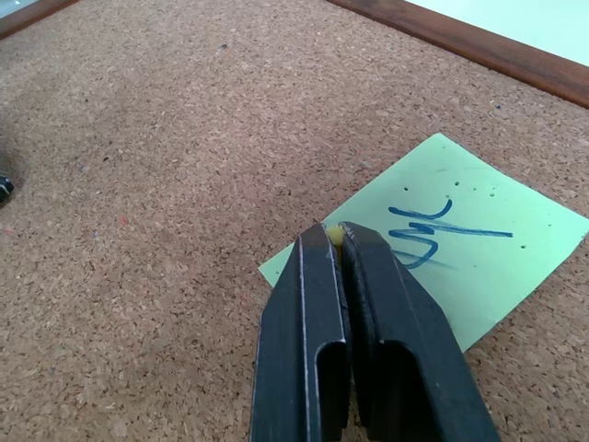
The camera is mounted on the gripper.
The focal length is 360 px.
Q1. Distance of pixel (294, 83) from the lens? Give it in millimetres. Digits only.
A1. 149

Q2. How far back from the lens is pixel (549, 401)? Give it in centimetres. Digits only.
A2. 7.9

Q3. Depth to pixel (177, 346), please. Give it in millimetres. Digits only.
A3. 97

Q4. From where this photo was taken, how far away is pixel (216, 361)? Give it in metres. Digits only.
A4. 0.093

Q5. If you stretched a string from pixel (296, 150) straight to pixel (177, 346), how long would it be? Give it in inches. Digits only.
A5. 2.9

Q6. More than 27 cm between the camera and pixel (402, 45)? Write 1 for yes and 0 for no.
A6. 0

